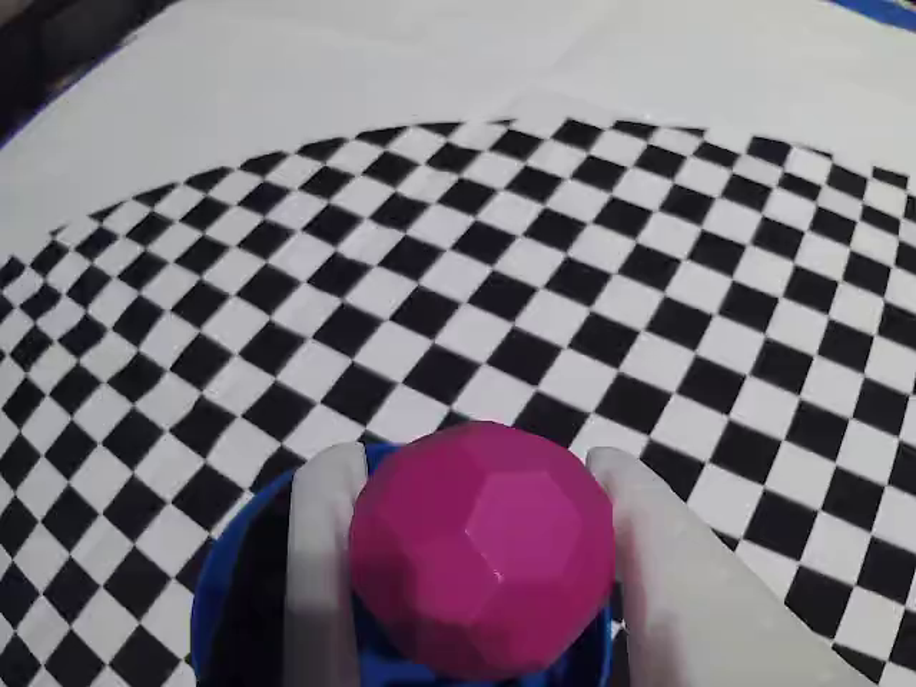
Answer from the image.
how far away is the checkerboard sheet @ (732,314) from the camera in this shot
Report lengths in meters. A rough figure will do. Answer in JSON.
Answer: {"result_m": 0.28}
